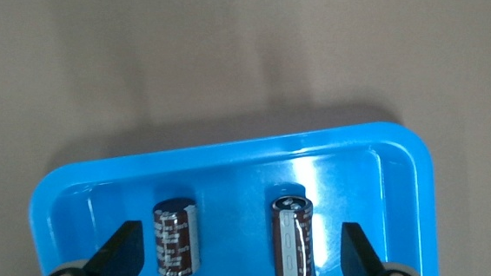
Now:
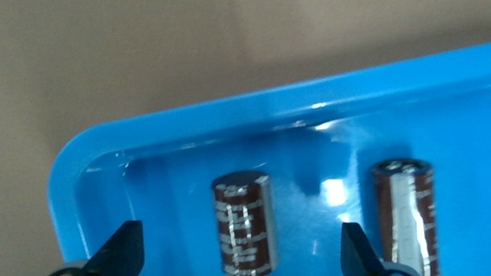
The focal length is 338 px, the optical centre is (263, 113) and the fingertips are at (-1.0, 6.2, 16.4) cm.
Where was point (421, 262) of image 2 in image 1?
[298, 272]
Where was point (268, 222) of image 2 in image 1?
[191, 239]
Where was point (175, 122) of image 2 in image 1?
[127, 167]
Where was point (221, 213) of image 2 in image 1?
[157, 231]
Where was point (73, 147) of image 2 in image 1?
[51, 179]
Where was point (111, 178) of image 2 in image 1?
[78, 202]
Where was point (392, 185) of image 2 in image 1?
[280, 218]
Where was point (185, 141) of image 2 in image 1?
[135, 177]
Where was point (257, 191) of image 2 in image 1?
[184, 216]
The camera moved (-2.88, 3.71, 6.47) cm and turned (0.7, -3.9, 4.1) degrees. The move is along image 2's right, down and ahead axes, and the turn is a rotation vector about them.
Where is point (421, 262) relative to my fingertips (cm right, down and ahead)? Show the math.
Same point in image 1: (298, 272)
Lens distortion: small
With the camera's turn undone = (298, 272) rotated by (-0.7, 3.9, -4.1) degrees = (333, 275)
Shift in x = 333 - 421 = -88 px
Pixels from centre = 333 - 263 = 70 px
Depth = (focal length × move right - pixels from centre × move ahead) / shift = (338 × (-2.88) - 70 × 6.47) / (-88) = (-973.44 - 452.9) / (-88) = -1426.34 / (-88) = 16.2 cm
Right of the camera ≈ 7.7 cm
Down from the camera ≈ 7.3 cm
From the fingertips = (right, down, depth) - fingertips = (7.7, 7.3, 16.2) - (-1.0, 6.2, 16.4) = (8.7, 1.1, -0.2) cm
Between the fingers? no
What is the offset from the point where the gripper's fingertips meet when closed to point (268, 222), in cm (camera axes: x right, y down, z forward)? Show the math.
Same point in image 1: (191, 239)
Lens distortion: small
With the camera's turn undone = (191, 239) rotated by (-0.7, 3.9, -4.1) degrees = (224, 246)
Shift in x = 224 - 268 = -44 px
Pixels from centre = 224 - 263 = -39 px
Depth = (focal length × move right - pixels from centre × move ahead) / shift = (338 × (-2.88) - (-39) × 6.47) / (-44) = (-973.44 - (-252.33)) / (-44) = -721.11 / (-44) = 16.4 cm
Right of the camera = (x - centre x) × depth / focal length = (268 - 263) × 16.4 / 338 = 0.2 cm
Down from the camera = (y - centre y) × depth / focal length = (222 - 113) × 16.4 / 338 = 5.3 cm
From the fingertips = (right, down, depth) - fingertips = (0.2, 5.3, 16.4) - (-1.0, 6.2, 16.4) = (1.2, -0.9, 0.0) cm
Between the fingers? yes
